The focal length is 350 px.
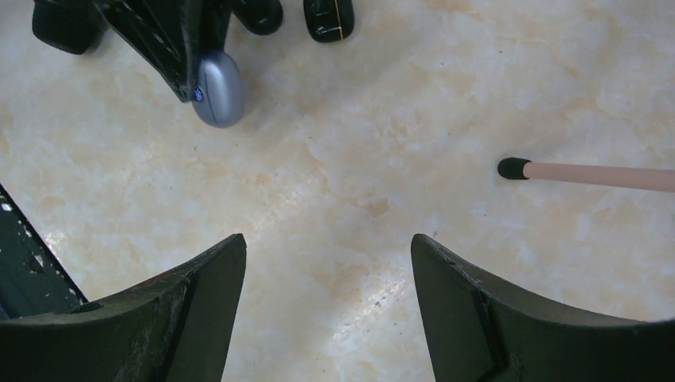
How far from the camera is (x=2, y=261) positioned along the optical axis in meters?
0.336

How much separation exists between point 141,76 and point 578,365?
39.2 centimetres

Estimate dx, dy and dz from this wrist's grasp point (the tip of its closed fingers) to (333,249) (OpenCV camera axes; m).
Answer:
(0.000, 0.032, 0.173)

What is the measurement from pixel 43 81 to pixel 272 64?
0.234 m

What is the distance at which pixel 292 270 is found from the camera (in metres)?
0.324

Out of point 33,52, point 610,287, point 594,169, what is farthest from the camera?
point 33,52

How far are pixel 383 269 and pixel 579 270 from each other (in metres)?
0.179

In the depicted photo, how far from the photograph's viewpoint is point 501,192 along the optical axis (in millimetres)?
316

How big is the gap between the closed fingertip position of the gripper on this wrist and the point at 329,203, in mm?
175

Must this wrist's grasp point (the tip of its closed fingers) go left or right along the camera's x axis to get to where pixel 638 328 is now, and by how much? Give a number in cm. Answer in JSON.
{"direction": "right", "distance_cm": 4.2}

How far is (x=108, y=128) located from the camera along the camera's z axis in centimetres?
33.7

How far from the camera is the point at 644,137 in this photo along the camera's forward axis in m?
0.310

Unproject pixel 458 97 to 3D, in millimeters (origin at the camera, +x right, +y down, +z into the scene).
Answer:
(113, -89, 320)

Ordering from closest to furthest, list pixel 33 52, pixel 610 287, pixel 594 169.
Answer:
pixel 594 169, pixel 610 287, pixel 33 52

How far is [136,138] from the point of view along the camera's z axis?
13.19 inches

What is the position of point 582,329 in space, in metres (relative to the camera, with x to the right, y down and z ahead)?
(0.034, 0.019, 0.048)

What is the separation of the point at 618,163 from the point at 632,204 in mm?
39

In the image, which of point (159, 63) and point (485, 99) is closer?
point (159, 63)

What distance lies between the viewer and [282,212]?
32.6 centimetres

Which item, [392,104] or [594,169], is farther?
[392,104]

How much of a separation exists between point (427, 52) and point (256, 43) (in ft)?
0.537

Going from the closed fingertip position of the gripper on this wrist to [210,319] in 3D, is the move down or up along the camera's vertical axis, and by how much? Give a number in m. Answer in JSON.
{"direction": "down", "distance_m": 0.018}

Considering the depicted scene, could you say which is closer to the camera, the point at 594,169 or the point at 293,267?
the point at 594,169

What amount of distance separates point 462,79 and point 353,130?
0.113 meters

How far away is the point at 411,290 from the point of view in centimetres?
31.8

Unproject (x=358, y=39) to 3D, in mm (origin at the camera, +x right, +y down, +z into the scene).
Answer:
(20, -146, 326)

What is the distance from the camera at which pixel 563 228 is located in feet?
1.024
